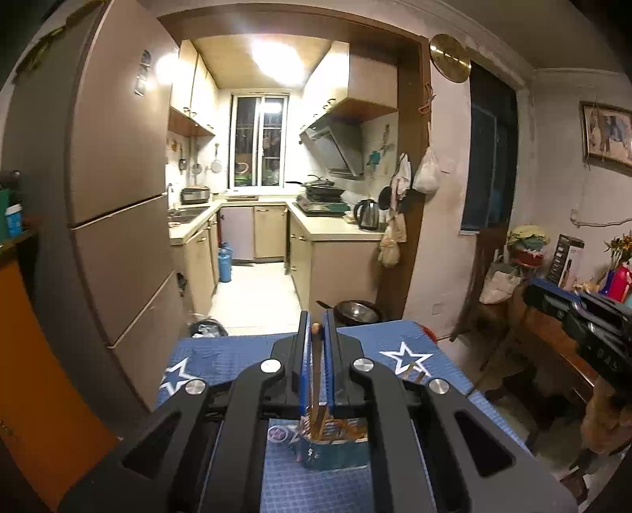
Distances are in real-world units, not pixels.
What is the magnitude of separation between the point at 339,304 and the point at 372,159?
1.173 metres

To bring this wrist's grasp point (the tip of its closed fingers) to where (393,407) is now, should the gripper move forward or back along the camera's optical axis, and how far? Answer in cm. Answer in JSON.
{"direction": "back", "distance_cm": 7.5}

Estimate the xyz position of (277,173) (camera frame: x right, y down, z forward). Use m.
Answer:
(-0.555, -1.230, 3.234)

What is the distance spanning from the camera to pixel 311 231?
154.7cm

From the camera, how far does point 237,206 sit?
271.5 centimetres

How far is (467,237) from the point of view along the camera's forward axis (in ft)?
4.754

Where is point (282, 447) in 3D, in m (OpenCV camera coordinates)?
(-0.065, 0.354, 0.354)

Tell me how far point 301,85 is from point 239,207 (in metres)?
1.797

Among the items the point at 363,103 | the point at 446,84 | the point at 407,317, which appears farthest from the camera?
the point at 407,317

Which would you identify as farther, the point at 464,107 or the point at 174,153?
the point at 174,153

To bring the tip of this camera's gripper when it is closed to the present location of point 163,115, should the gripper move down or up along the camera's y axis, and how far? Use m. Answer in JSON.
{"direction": "up", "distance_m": 0.613}

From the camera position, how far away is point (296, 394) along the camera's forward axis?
6.7cm

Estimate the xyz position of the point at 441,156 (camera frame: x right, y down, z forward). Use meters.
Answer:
(0.720, -0.605, 1.179)

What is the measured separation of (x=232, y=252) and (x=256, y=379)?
294.9 cm

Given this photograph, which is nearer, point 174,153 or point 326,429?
point 326,429

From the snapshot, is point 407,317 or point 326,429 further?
point 407,317

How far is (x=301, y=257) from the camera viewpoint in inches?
76.12

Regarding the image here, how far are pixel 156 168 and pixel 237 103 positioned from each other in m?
2.695

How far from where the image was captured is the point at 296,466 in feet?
1.036

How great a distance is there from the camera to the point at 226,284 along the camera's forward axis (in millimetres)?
2471

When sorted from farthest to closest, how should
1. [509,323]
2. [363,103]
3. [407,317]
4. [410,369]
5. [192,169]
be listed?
[192,169] → [407,317] → [363,103] → [509,323] → [410,369]

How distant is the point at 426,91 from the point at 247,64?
1875mm

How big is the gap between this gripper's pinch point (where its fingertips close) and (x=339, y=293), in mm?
1592

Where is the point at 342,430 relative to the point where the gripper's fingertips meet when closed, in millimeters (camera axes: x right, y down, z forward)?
(36, 202, 146)

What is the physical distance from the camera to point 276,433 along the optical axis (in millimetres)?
384

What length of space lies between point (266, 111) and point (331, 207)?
198.8 cm

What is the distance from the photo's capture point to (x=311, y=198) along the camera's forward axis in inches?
85.40
